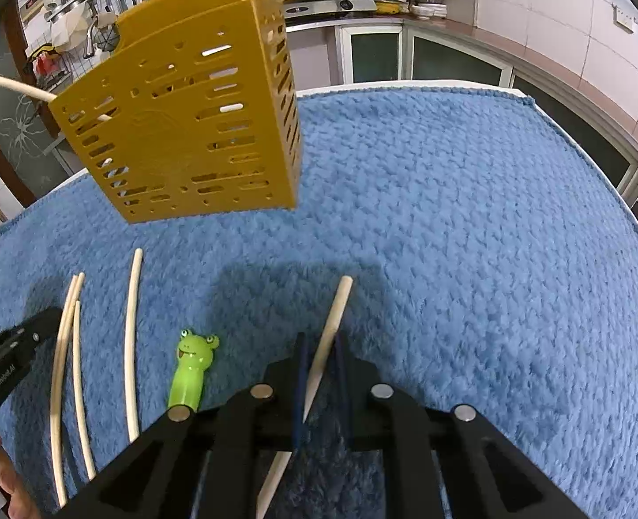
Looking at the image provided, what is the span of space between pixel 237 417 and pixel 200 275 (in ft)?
0.348

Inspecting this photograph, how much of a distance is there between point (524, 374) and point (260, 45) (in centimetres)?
19.9

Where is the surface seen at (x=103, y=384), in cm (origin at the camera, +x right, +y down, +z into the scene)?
(-13.3, 7.5, 11.4)

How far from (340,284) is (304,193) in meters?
0.074

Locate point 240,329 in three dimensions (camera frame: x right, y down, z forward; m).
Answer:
(-0.040, 0.035, 0.130)

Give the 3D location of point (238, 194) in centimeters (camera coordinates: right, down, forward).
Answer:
(-5.1, -4.1, 16.4)

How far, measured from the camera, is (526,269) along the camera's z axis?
131mm

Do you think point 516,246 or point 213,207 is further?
point 213,207

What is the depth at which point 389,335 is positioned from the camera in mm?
122

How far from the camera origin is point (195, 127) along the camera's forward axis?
12.2 cm

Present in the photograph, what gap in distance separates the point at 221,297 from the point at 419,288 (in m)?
0.105

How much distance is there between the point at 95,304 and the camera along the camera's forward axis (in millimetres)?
145

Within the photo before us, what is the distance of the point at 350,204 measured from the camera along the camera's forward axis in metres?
0.169

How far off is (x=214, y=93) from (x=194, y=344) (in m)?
0.122

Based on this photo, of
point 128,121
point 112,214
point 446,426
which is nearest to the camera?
point 446,426

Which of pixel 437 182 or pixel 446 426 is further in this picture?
pixel 437 182

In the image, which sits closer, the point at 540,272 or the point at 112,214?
the point at 540,272

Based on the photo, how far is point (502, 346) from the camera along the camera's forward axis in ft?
0.361

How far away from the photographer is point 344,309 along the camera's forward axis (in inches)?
5.15

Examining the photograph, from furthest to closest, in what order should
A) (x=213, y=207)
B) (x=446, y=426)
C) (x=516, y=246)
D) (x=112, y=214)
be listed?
1. (x=112, y=214)
2. (x=213, y=207)
3. (x=516, y=246)
4. (x=446, y=426)

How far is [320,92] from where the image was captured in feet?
0.885

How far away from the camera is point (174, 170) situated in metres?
0.146

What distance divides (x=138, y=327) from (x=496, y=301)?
0.677ft
